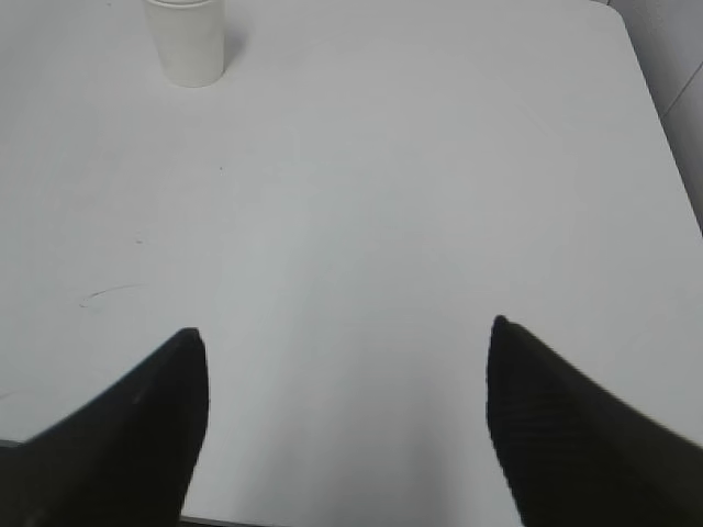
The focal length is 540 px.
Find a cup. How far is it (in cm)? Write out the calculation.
Position in the image: (188, 41)
Edges: (155, 43), (225, 43)
Apparent span = 225 - 155 = 70 px
True span ≈ 5.7 cm
Distance = focal length · true span / apparent span = 540 · 5.7 / 70 = 44.0 cm
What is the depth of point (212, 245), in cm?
38.0
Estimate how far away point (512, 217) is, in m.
0.427
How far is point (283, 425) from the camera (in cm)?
31.2
